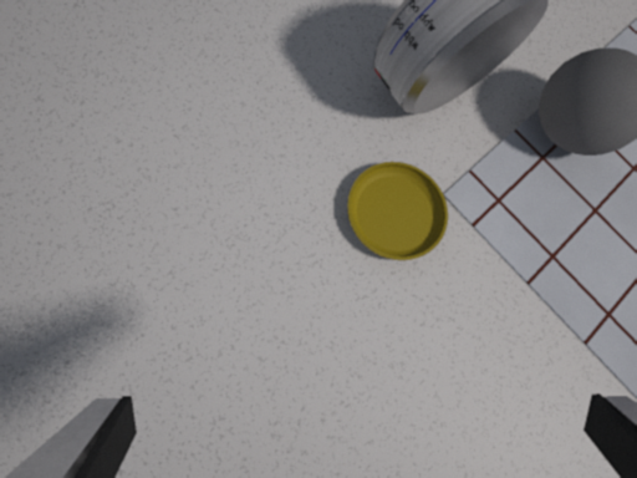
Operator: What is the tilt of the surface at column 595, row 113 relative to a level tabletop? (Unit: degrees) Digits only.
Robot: 57
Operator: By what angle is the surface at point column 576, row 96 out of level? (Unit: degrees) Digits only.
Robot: 61
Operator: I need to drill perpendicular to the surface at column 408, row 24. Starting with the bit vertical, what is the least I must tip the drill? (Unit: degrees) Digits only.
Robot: 60
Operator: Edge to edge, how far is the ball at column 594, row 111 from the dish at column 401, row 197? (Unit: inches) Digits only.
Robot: 3
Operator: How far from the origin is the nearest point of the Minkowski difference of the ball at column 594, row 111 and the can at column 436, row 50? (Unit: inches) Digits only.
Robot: 1
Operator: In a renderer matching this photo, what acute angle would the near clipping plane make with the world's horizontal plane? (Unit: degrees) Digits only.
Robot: 18
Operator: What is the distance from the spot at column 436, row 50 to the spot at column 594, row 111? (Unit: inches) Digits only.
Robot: 4
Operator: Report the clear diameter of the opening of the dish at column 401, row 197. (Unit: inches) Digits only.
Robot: 2
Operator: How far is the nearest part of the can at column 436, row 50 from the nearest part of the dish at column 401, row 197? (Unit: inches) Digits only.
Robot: 1
